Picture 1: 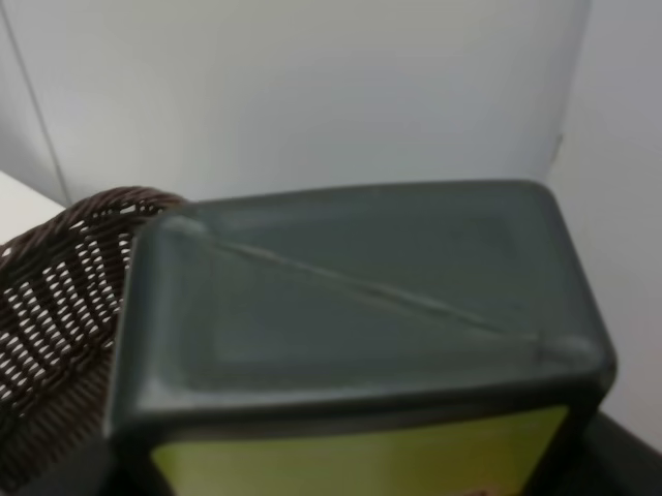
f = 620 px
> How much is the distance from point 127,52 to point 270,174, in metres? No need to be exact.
0.14 m
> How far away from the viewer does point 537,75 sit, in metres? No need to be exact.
0.32 m
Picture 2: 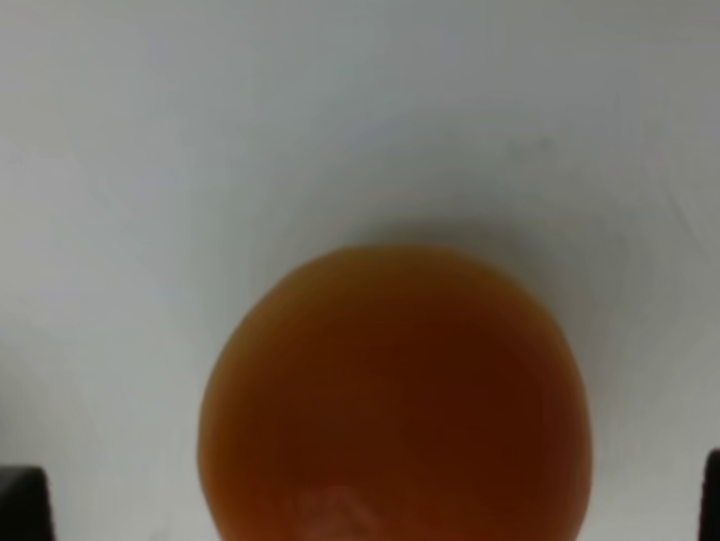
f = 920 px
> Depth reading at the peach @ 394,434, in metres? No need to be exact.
0.14 m
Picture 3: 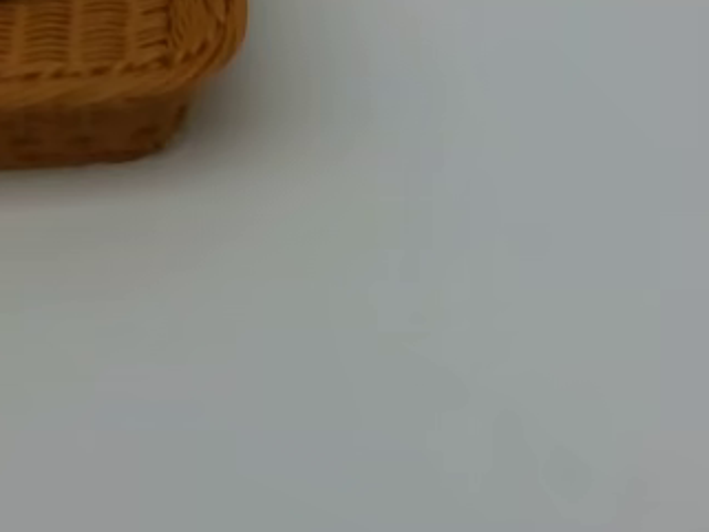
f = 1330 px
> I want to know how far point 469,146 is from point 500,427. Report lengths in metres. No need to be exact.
0.14 m
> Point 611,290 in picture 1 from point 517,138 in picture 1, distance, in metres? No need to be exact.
0.10 m
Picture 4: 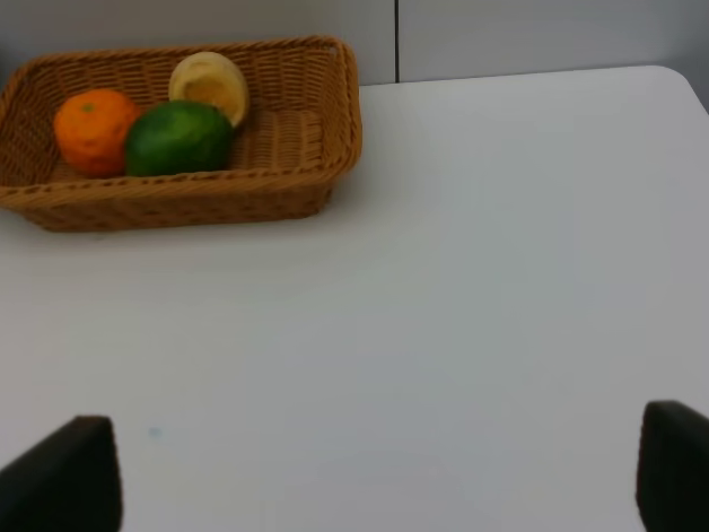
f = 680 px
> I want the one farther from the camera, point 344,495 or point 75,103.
Point 75,103
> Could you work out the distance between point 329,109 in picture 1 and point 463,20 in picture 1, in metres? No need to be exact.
0.11 m
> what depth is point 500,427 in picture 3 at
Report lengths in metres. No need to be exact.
0.45 m
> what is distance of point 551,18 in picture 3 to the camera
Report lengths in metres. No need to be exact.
0.59 m
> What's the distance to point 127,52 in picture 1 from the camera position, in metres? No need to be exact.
0.47 m
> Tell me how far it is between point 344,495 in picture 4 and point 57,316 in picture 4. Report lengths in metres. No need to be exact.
0.25 m
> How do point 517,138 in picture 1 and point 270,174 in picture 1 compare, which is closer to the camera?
Point 517,138 in picture 1
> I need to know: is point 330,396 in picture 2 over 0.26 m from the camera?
Nope
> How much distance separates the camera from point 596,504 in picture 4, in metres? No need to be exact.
0.37 m
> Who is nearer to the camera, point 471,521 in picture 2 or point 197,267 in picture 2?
Point 471,521 in picture 2
